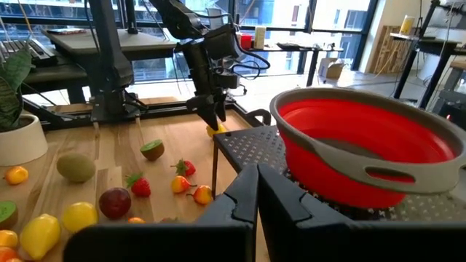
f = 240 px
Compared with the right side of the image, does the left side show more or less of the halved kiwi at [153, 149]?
more

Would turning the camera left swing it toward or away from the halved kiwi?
toward

